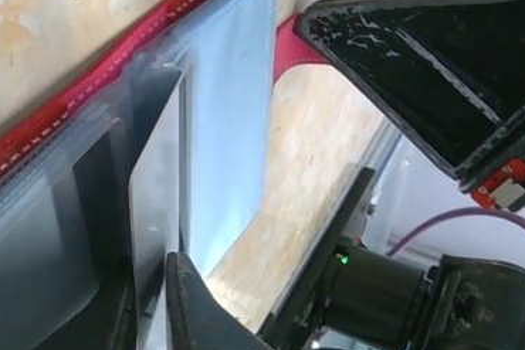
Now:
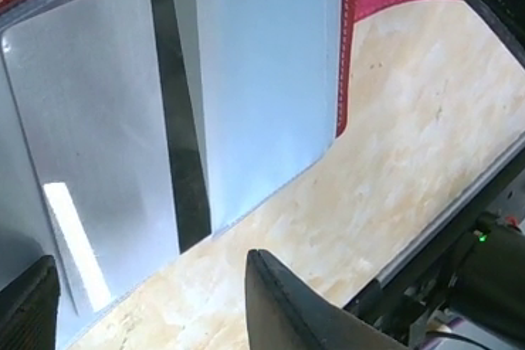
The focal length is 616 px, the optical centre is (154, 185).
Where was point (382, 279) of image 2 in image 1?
[275, 311]
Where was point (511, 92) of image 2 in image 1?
[351, 132]
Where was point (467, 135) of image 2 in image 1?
[327, 173]
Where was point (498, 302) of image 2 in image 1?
[367, 314]
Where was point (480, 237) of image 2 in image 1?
[342, 259]
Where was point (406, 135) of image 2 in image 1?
[292, 183]
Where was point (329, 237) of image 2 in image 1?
[244, 284]
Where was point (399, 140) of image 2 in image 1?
[288, 189]
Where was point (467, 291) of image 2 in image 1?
[337, 308]
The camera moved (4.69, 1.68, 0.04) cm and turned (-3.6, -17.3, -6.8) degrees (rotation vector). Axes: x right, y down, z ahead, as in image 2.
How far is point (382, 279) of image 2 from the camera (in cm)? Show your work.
In image 1: (275, 311)
Lens distortion: small
With the camera's turn undone = (275, 311) rotated by (3.6, 17.3, 6.8) degrees = (468, 309)
Shift in x = 468 - 382 = 86 px
Pixels from centre = 468 - 154 = 314 px
Depth = (focal length × move right - pixels from centre × move ahead) / shift = (616 × 4.69 - 314 × 0.04) / 86 = (2889.04 - 12.56) / 86 = 2876.48 / 86 = 33.4 cm
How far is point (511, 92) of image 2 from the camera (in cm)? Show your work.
In image 1: (351, 132)
Lens distortion: small
With the camera's turn undone = (351, 132) rotated by (3.6, 17.3, 6.8) degrees = (597, 121)
Shift in x = 597 - 511 = 86 px
Pixels from centre = 597 - 154 = 443 px
Depth = (focal length × move right - pixels from centre × move ahead) / shift = (616 × 4.69 - 443 × 0.04) / 86 = (2889.04 - 17.72) / 86 = 2871.32 / 86 = 33.4 cm
